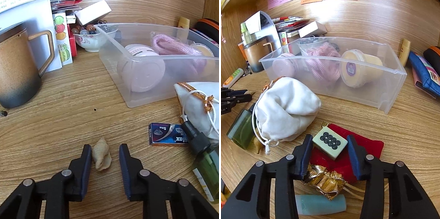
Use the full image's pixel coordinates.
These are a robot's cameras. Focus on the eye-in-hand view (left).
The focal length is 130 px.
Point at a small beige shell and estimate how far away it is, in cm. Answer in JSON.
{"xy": [102, 158], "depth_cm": 11.2}
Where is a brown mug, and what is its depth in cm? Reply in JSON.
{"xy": [7, 71], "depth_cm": 12.2}
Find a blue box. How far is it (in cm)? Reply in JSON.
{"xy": [165, 134], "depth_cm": 13.2}
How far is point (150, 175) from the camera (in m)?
0.071
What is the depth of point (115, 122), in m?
0.151
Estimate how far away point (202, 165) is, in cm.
8.8
